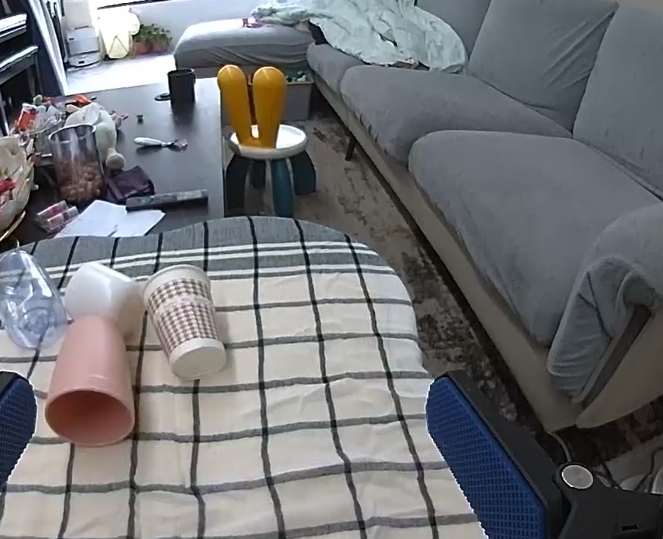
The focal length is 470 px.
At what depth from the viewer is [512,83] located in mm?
1530

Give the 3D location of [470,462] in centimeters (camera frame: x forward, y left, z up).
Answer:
(9.3, -3.2, -4.1)

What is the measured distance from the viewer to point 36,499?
11.13 inches

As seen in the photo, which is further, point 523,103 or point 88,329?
point 523,103

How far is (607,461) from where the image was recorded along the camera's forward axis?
81.7 centimetres

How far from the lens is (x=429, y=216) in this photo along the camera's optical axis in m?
1.173

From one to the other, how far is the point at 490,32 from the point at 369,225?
0.966m

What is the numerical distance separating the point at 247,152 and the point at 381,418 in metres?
1.151

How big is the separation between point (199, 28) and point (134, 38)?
1933 mm

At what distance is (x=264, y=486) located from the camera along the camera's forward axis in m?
0.329

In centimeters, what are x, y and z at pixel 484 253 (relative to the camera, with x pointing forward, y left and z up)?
(87.3, -29.4, 2.7)

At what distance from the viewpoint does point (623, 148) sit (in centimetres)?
106.9

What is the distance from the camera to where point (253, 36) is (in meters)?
2.214

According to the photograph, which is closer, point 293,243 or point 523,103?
point 293,243

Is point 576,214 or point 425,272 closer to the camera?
point 576,214

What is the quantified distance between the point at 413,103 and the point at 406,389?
3.575ft

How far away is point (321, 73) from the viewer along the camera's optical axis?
1.982 metres
